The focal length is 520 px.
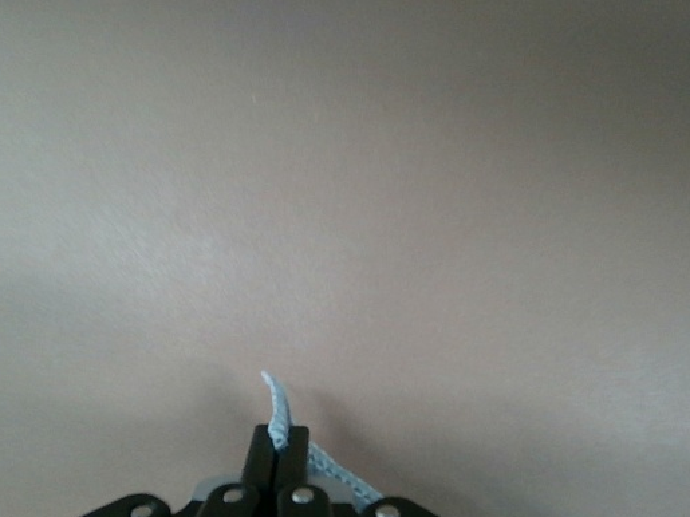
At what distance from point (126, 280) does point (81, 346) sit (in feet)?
0.10

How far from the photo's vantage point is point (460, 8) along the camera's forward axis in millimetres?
224

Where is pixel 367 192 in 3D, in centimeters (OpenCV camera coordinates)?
(0.9, -2.7, 21.1)

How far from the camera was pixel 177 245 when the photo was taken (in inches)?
8.14

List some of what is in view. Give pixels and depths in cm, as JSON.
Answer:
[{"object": "towel", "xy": [278, 414], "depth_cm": 16.1}]

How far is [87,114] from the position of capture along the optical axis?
215 millimetres

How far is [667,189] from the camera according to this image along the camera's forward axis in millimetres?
213

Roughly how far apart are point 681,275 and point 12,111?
282mm

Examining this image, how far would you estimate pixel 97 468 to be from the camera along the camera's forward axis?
0.632 feet

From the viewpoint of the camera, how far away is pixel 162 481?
0.19 m

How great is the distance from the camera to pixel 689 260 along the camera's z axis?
0.685 feet

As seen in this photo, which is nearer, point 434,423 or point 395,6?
point 434,423

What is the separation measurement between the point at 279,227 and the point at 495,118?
0.324 ft

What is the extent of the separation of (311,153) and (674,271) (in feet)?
0.49

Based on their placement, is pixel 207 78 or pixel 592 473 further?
pixel 207 78

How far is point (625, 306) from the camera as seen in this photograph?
8.09 inches

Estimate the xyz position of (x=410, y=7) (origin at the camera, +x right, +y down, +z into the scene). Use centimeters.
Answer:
(2.8, -10.7, 22.3)

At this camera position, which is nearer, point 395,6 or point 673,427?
point 673,427
